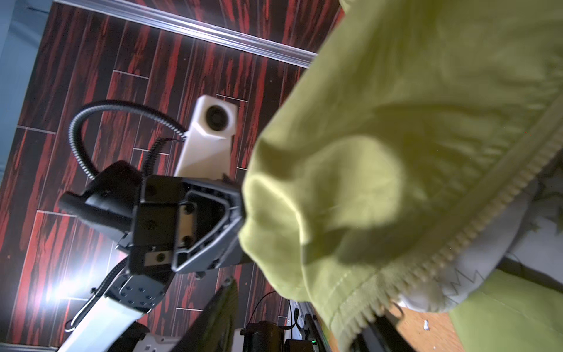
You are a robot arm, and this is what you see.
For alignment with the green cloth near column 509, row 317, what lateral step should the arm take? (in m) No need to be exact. Right by 0.14 metres.
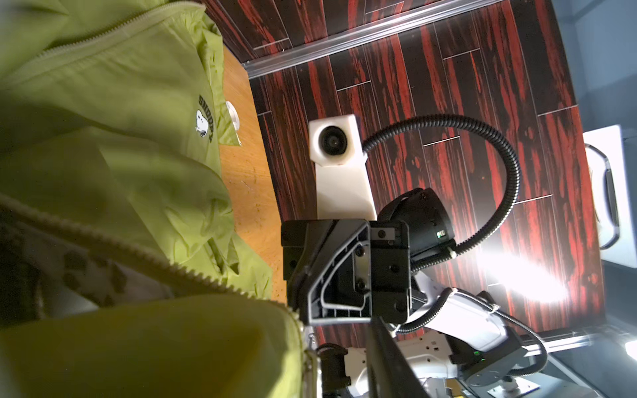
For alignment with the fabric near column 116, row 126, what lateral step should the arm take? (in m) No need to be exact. Left by 0.18 metres.
